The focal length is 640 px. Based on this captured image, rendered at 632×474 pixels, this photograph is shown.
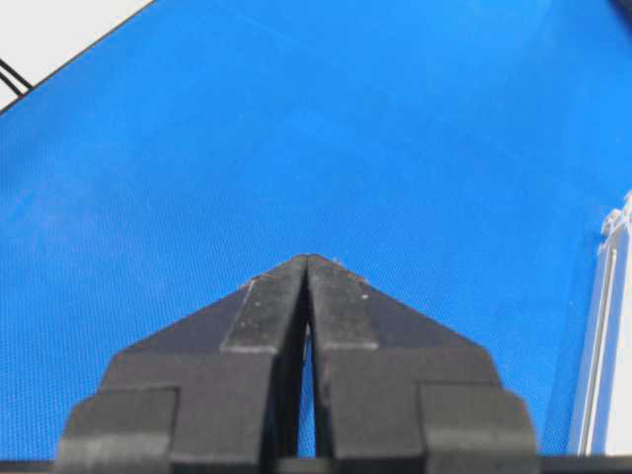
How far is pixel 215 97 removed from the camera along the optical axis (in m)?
0.331

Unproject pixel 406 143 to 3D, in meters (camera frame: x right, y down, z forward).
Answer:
(0.050, -0.054, 0.340)

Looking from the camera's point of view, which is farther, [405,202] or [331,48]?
[331,48]

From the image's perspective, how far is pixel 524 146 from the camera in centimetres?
36.1

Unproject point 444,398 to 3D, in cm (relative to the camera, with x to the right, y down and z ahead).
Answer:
(1.7, 1.9, 8.0)

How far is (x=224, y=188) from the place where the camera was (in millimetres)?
292

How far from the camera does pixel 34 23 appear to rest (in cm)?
34.5

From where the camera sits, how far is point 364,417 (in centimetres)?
7.9

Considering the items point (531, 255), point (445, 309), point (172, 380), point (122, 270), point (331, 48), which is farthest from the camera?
point (331, 48)

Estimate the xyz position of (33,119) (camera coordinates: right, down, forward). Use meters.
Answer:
(-0.128, -0.058, 0.294)

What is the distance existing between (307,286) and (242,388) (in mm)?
65

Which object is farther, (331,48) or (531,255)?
(331,48)

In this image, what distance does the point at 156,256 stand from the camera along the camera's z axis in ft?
0.856

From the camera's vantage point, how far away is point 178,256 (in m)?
0.263

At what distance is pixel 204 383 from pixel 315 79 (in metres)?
0.296

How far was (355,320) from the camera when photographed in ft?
0.352

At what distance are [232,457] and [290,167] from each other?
241 mm

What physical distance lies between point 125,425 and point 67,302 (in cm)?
17.5

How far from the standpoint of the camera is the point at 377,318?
10.8 cm

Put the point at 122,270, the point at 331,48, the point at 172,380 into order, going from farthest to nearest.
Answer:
1. the point at 331,48
2. the point at 122,270
3. the point at 172,380

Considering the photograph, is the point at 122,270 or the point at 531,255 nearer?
the point at 122,270

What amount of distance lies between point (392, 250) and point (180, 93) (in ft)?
0.444

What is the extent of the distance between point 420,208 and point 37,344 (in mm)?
180
